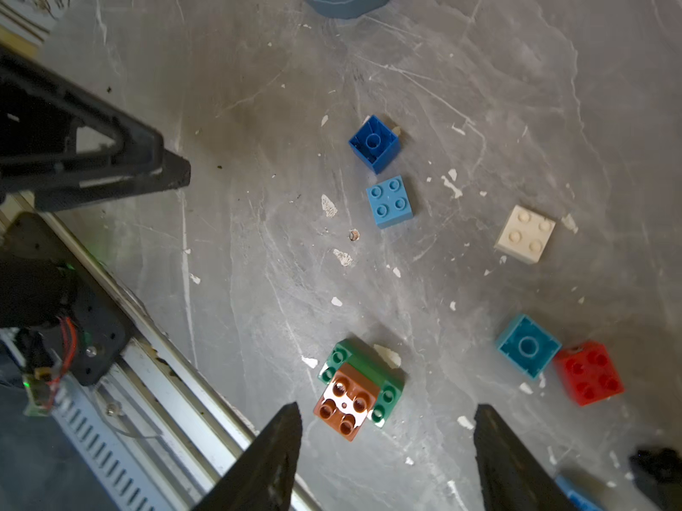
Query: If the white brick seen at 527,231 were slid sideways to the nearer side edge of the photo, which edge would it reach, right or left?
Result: right
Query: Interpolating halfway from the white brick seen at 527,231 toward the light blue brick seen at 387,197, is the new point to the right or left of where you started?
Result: left
